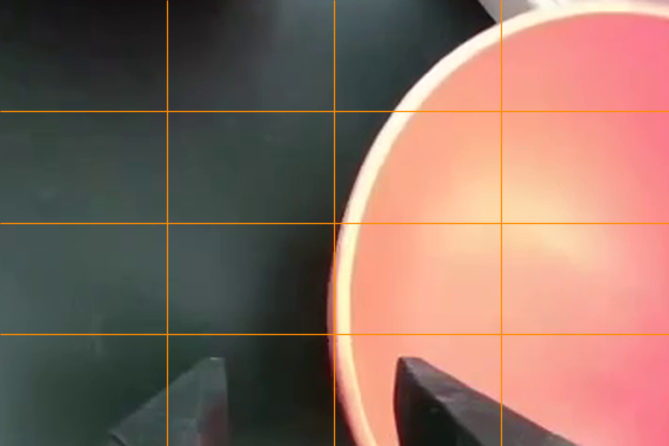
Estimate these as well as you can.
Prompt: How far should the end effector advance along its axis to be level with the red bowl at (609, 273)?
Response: 3.3 inches

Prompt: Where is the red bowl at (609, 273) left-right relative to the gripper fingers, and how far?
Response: right: 3.8 inches

